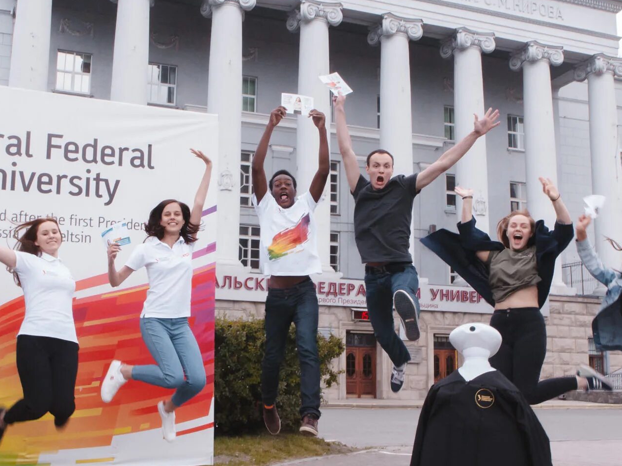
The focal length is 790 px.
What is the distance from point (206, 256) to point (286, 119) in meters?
26.7

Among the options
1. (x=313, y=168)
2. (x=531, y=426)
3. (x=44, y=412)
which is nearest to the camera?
(x=531, y=426)

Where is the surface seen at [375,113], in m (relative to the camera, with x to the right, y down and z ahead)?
(3.03, -5.63, 37.25)

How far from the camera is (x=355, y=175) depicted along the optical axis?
276 inches

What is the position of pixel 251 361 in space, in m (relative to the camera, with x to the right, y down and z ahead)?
(-0.82, 1.79, 10.87)

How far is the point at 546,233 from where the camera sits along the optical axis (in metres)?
6.67

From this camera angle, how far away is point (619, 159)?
123 feet

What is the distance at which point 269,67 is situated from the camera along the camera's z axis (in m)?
35.6

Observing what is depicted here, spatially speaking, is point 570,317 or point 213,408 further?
point 570,317

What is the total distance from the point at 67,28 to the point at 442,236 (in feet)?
95.1

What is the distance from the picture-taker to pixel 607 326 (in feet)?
22.8

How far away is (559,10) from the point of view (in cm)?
3675

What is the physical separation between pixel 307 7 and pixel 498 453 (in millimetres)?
29620

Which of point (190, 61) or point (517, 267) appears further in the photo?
point (190, 61)

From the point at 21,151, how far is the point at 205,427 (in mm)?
3543

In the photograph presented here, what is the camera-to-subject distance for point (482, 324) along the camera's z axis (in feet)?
12.0

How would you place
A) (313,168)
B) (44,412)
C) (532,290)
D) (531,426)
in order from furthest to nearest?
(313,168)
(44,412)
(532,290)
(531,426)

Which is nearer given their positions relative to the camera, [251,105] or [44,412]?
[44,412]

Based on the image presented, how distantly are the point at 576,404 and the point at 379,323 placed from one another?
23.9 metres

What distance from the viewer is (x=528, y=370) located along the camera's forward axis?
6.20 meters

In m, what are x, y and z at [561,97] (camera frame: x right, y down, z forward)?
(12.96, -7.02, 41.65)

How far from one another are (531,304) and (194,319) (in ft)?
12.1

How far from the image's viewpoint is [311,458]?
10131 mm
